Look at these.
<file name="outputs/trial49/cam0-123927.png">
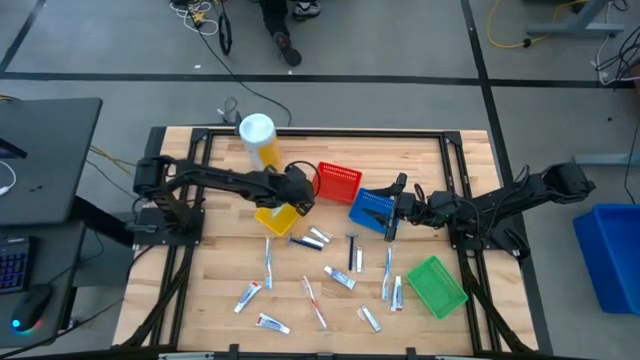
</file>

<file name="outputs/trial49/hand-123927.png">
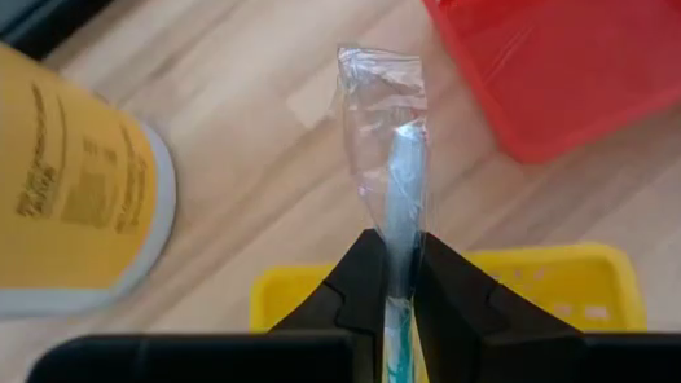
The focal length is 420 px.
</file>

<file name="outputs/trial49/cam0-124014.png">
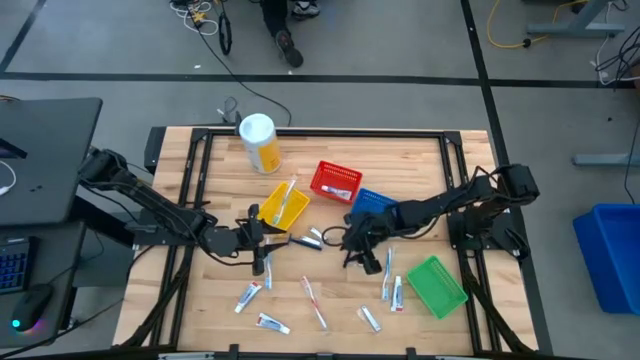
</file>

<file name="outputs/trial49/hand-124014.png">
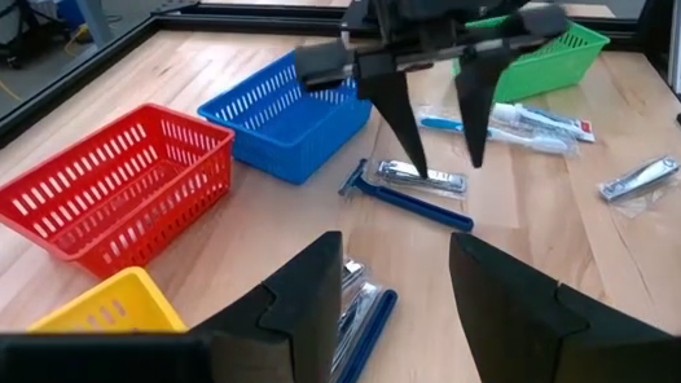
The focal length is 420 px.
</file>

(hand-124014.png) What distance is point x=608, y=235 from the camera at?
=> Estimated at 12.4 inches.
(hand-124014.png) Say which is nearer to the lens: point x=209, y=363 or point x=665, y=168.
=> Point x=209, y=363 sits closer.
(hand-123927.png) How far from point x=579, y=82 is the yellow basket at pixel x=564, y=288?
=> ~4.0 inches
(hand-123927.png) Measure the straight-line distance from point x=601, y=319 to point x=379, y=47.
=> About 5.9 inches, straight-line.
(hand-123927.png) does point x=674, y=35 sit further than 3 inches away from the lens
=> yes
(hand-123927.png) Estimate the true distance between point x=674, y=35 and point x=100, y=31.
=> Looks like 11.6 inches.
